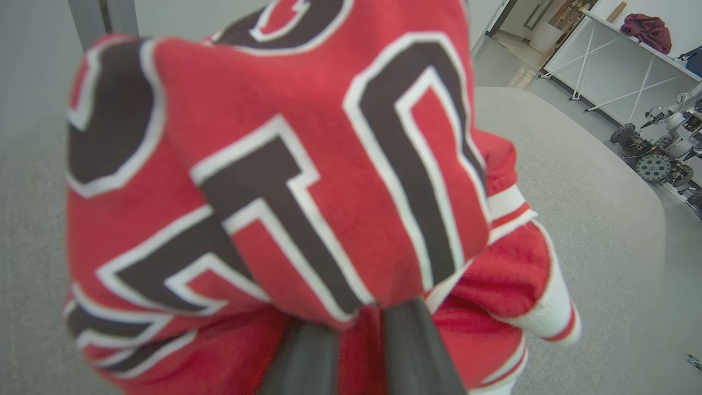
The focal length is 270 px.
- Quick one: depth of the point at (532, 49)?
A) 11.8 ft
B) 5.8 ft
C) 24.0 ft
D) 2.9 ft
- A) 11.8 ft
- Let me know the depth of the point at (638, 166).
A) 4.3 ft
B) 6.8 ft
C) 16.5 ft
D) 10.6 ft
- B) 6.8 ft
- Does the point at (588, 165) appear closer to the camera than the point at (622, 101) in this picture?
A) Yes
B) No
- A) Yes
